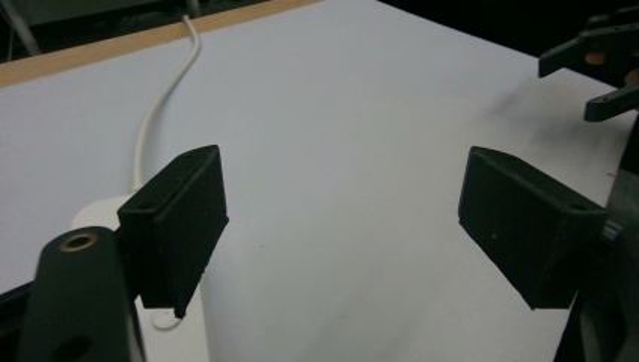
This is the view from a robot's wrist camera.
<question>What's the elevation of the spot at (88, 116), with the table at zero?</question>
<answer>~0.0 cm</answer>
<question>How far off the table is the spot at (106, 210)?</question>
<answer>~3.3 cm</answer>
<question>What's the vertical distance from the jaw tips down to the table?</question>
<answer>~12.0 cm</answer>
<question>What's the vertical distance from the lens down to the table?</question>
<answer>~19.9 cm</answer>
